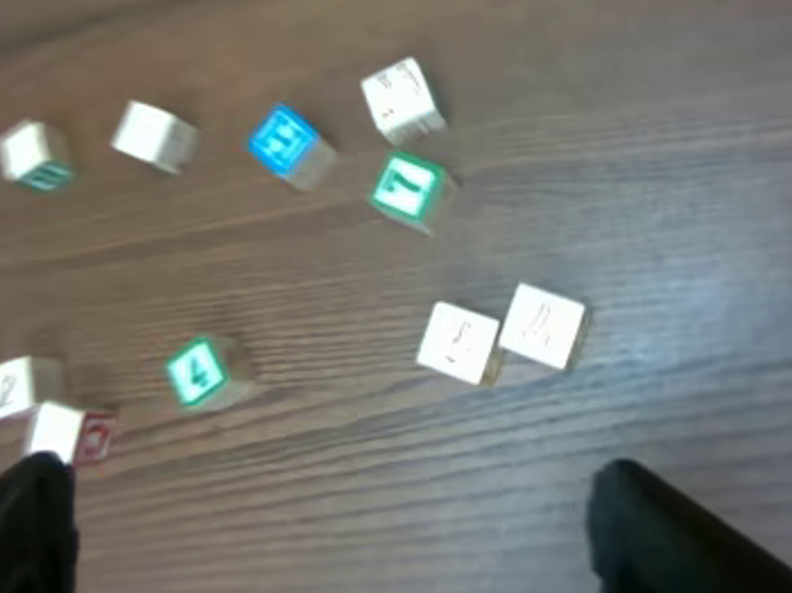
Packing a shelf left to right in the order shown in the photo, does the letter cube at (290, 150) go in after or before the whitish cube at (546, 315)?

Before.

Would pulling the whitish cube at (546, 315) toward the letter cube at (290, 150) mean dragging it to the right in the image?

No.

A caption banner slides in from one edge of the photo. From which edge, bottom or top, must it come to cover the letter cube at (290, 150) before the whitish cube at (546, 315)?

Top.

